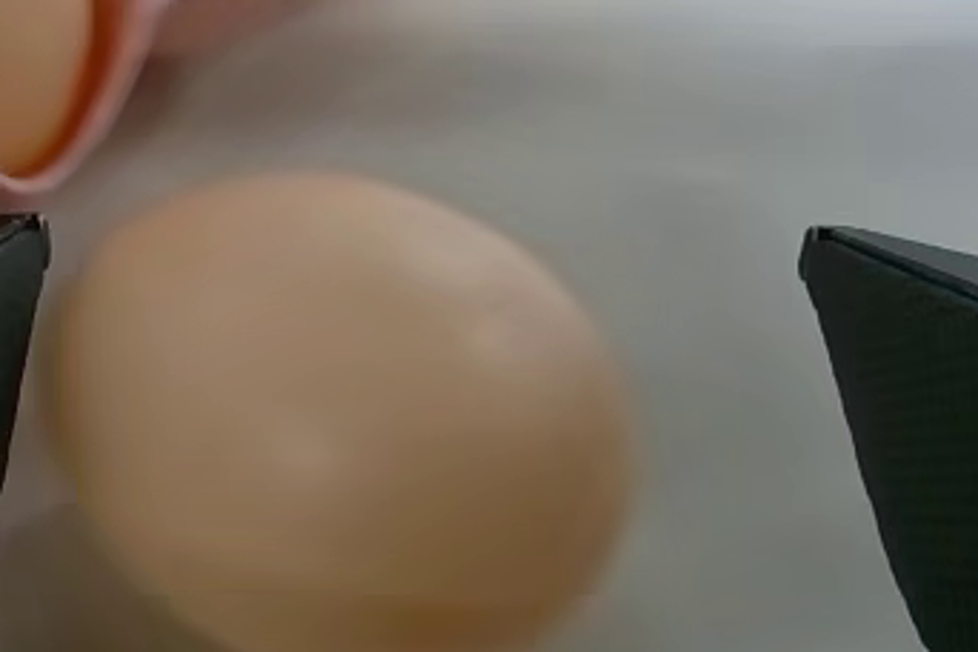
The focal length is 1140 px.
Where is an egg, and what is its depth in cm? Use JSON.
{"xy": [341, 427], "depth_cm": 7.9}
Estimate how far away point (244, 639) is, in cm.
8.2
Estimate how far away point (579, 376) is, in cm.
9.2
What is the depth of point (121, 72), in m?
0.110
